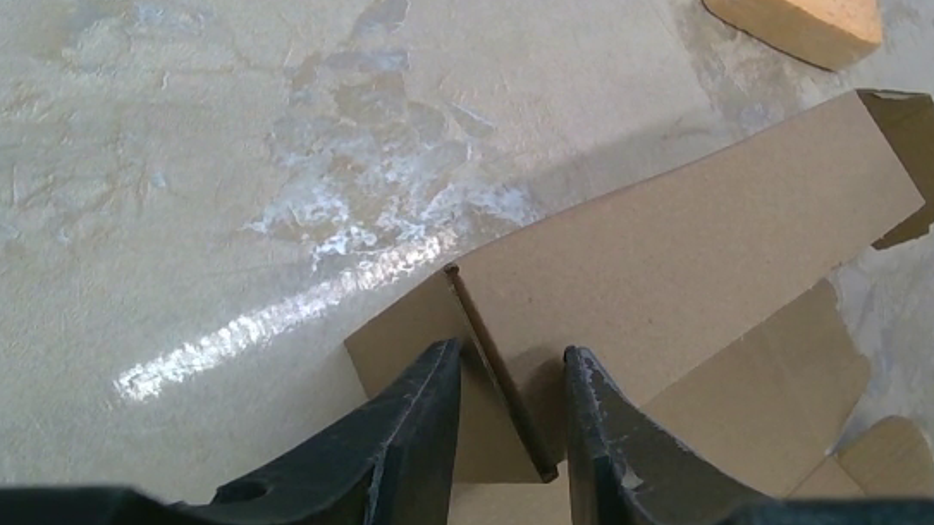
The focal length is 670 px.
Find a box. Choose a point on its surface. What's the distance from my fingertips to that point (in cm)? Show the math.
Where the fingertips would meet: pixel (510, 359), depth ≈ 14.8 cm
Box: pixel (652, 276), depth ≈ 16.9 cm
Ahead = object depth − fingertip depth = 16.9 − 14.8 = 2.1 cm
Right of the fingertips ≈ 3.5 cm
Down from the fingertips ≈ -1.7 cm
Distance = √(ahead² + right² + down²) = √(2.1² + 3.5² + (-1.7)²) = 4.4 cm
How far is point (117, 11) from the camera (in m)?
0.212
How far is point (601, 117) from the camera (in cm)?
30.1
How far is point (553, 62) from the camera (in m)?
0.296
